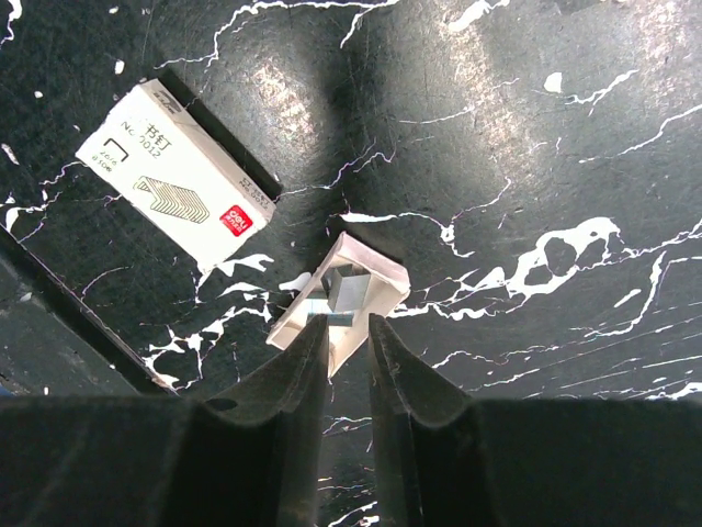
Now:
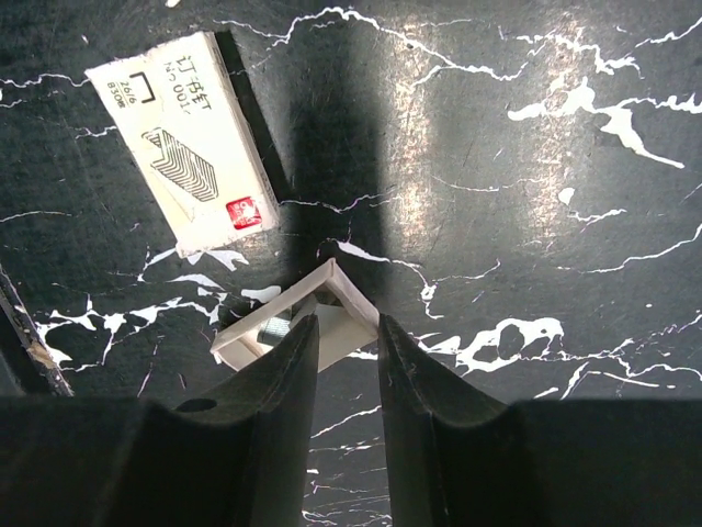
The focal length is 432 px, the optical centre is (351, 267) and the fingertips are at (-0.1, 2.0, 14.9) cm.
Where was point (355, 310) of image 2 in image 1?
[377, 276]
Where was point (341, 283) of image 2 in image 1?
[354, 254]
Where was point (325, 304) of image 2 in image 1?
[352, 276]
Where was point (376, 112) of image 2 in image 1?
[319, 85]
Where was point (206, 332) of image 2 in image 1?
[266, 329]
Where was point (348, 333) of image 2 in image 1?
[384, 296]
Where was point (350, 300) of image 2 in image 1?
[368, 268]
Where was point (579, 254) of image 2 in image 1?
[599, 138]
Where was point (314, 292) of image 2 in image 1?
[335, 268]
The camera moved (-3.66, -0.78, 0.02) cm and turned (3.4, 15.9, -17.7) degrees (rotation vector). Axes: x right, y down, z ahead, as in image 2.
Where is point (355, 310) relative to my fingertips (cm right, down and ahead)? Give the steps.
Same point in image 1: (377, 276)
Lens distortion: small
With the camera's turn undone = (377, 276) rotated by (-3.4, -15.9, 17.7) degrees = (249, 291)
Shift in x = 249 - 355 = -106 px
Pixels from centre = 249 - 351 = -102 px
Depth = (focal length * move right - pixels from centre * move ahead) / shift = (432 * (-3.66) - (-102) * 0.02) / (-106) = (-1581.12 - (-2.04)) / (-106) = -1579.08 / (-106) = 14.9 cm
Right of the camera = (x - centre x) * depth / focal length = (355 - 351) * 14.9 / 432 = 0.1 cm
Down from the camera = (y - centre y) * depth / focal length = (310 - 267) * 14.9 / 432 = 1.5 cm
Offset = (right, down, depth) - fingertips = (0.1, 1.5, 14.9) - (-0.1, 2.0, 14.9) = (0.2, -0.5, 0.0) cm
Between the fingers? yes
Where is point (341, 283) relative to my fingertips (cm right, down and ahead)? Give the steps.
Same point in image 1: (354, 254)
Lens distortion: small
With the camera's turn undone = (354, 254) rotated by (-3.4, -15.9, 17.7) degrees = (233, 262)
Shift in x = 233 - 341 = -108 px
Pixels from centre = 233 - 351 = -118 px
Depth = (focal length * move right - pixels from centre * move ahead) / shift = (432 * (-3.66) - (-118) * 0.02) / (-108) = (-1581.12 - (-2.36)) / (-108) = -1578.76 / (-108) = 14.6 cm
Right of the camera = (x - centre x) * depth / focal length = (341 - 351) * 14.6 / 432 = -0.3 cm
Down from the camera = (y - centre y) * depth / focal length = (283 - 267) * 14.6 / 432 = 0.5 cm
Offset = (right, down, depth) - fingertips = (-0.3, 0.5, 14.6) - (-0.1, 2.0, 14.9) = (-0.2, -1.5, -0.3) cm
Between the fingers? maybe
